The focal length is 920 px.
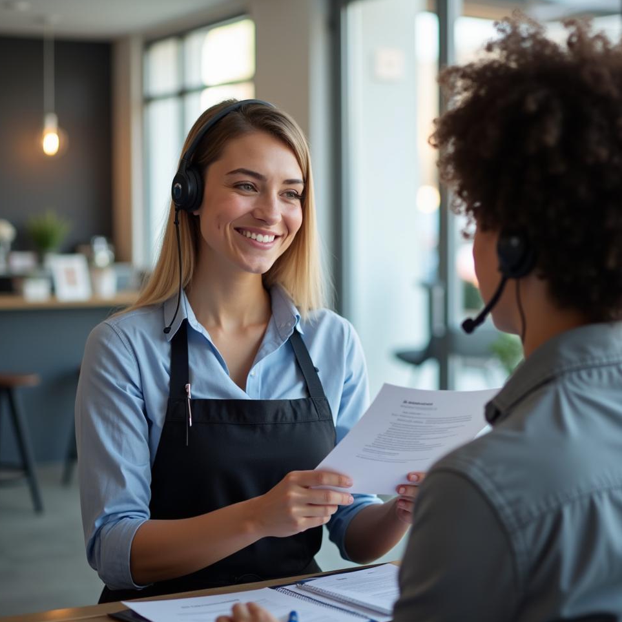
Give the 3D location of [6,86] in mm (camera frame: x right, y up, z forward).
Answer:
(-2890, 2136, 8750)

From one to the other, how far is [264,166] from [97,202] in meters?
7.73

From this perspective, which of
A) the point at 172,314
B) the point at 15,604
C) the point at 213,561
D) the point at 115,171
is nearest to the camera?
the point at 213,561

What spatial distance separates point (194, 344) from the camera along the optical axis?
1.79 m

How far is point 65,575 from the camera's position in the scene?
12.5 feet

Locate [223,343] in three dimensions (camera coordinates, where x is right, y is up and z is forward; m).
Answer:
(-0.18, -0.07, 1.84)

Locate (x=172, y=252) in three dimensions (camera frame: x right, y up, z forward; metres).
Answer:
(-0.28, 0.12, 1.87)

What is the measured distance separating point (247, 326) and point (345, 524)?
17.6 inches

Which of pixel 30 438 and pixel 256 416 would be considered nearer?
pixel 256 416

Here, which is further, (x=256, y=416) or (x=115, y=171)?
(x=115, y=171)

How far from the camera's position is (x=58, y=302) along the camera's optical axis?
5619 millimetres

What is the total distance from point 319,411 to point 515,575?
1.00 m

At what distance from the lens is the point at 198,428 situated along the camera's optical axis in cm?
167

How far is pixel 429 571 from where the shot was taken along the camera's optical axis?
2.68ft

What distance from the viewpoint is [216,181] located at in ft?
6.00

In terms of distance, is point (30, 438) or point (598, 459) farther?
point (30, 438)

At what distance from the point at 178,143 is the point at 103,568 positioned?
7.36 metres

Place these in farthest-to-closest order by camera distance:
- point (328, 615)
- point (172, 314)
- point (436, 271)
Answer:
point (436, 271) > point (172, 314) > point (328, 615)

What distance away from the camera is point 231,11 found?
7.33 m

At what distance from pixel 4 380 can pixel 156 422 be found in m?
3.42

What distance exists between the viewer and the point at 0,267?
852 cm

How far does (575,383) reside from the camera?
903 millimetres

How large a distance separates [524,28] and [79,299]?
5198mm
